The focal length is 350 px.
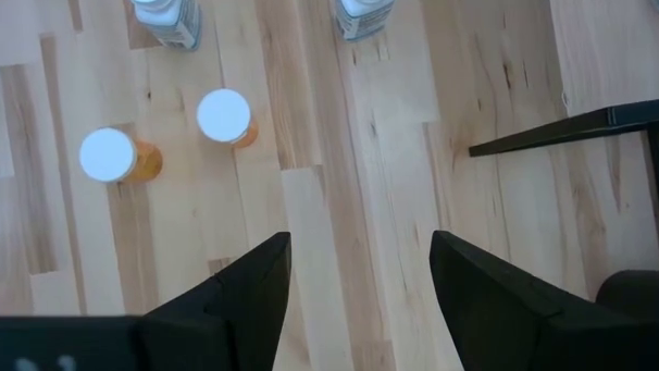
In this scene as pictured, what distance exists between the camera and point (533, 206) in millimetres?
378

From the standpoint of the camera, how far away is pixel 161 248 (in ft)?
1.174

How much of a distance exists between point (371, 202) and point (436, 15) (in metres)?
0.213

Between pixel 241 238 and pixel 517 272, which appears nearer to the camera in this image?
pixel 517 272

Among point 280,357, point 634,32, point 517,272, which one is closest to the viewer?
point 517,272

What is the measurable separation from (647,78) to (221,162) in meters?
0.474

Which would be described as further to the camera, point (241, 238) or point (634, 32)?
point (634, 32)

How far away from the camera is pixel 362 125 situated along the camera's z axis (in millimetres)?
371

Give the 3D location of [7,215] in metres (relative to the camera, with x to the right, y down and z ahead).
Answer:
(-0.324, 0.031, 0.350)

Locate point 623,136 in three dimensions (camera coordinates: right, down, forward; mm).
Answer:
(325, -54, 385)

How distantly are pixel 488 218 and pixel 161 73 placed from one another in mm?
375

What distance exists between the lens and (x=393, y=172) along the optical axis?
37.1 centimetres

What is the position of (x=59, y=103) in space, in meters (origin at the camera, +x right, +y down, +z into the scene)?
(-0.275, -0.083, 0.356)

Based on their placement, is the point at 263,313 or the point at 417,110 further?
the point at 417,110

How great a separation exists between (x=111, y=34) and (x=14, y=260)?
24.9cm

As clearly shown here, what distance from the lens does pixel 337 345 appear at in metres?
0.365

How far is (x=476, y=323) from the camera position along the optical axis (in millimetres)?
79

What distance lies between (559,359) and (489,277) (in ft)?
0.068

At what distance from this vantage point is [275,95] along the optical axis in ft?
1.205

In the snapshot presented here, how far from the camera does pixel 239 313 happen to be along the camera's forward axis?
2.49 inches

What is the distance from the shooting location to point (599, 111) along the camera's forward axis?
0.663 ft

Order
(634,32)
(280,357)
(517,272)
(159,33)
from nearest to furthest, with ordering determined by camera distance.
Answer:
(517,272) → (159,33) → (280,357) → (634,32)

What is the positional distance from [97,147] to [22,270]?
0.570 feet
